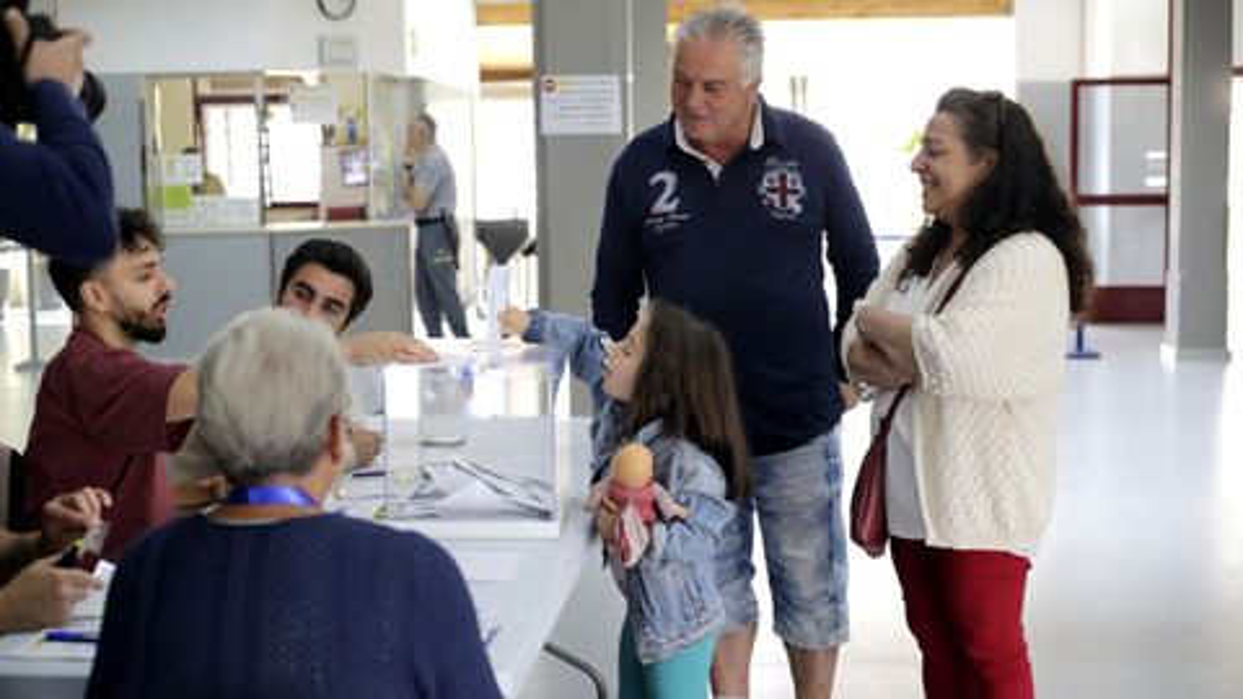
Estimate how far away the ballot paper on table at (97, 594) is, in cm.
227.9
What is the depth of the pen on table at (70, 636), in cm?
212.5
